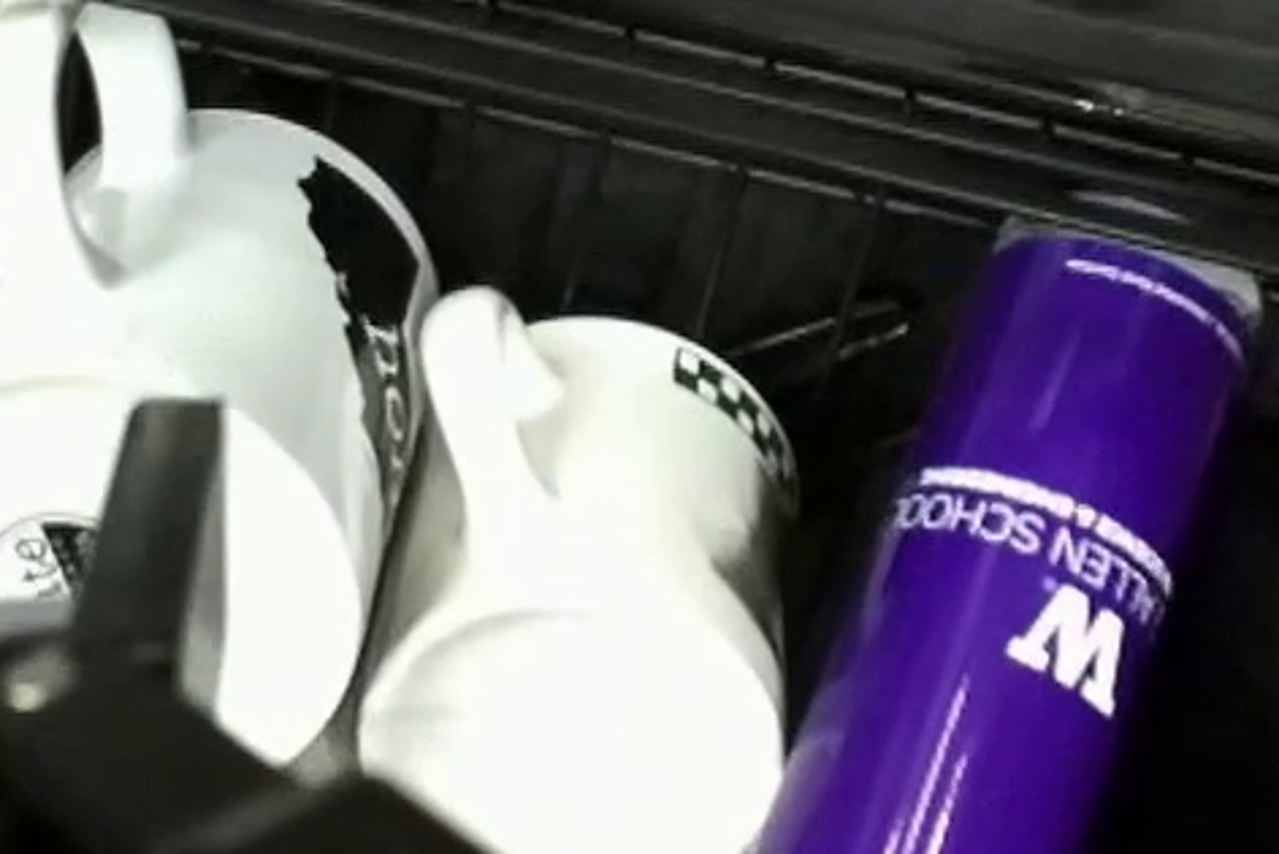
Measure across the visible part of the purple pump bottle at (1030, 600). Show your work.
Physical size ≈ 4.5 cm
Edge pixels: (875, 541), (1151, 647)
Size in pixels = √((1151 - 875)² + (647 - 541)²) = 296 px
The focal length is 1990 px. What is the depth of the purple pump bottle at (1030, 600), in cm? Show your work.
Distance = focal length × physical size / size in pixels = 1990 × 4.5 / 296 = 30.3 cm
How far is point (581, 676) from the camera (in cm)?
32.2
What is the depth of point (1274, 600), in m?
0.321
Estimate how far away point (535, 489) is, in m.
0.337
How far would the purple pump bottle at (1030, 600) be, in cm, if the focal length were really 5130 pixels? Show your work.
Distance = focal length × physical size / size in pixels = 5130 × 4.5 / 296 = 78.0 cm
